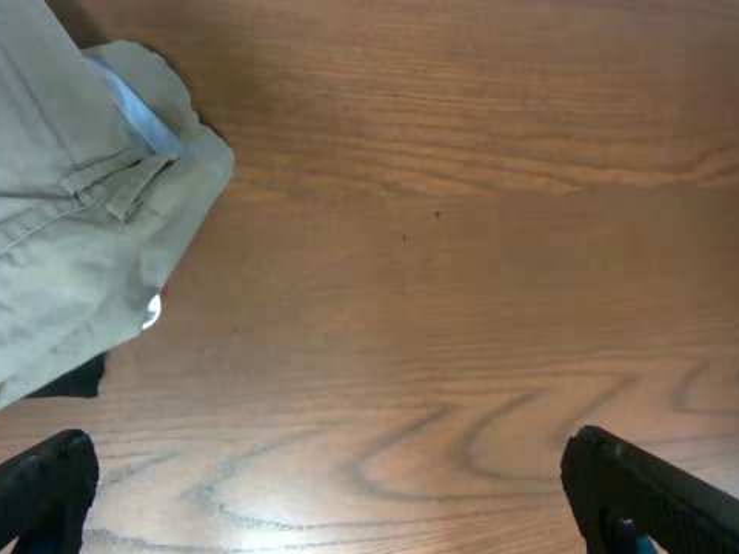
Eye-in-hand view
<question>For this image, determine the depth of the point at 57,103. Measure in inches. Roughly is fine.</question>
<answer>10 in</answer>
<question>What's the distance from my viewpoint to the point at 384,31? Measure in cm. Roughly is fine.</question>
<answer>44 cm</answer>
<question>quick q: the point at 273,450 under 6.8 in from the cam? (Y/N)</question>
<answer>N</answer>
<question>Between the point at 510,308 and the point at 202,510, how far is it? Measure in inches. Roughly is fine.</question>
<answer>12 in</answer>
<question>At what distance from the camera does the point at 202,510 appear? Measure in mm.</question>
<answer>352 mm</answer>
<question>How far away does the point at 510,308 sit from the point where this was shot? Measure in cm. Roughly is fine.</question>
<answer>45 cm</answer>
